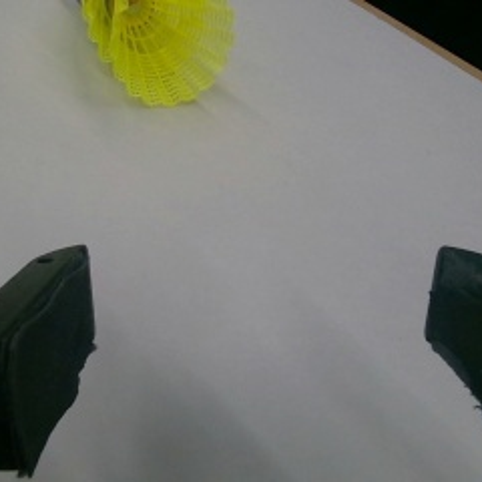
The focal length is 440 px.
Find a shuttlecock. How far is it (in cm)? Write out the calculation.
Pixel: (165, 39)
Opposite edges: (99, 53), (227, 53)
Size in the image = 227 - 99 = 128 px
True size: about 6.7 cm
Distance from the camera = focal length * true size / size in the image = 440 * 6.7 / 128 = 23.0 cm
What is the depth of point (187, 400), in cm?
13.0
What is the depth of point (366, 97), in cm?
29.8
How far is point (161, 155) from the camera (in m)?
0.201
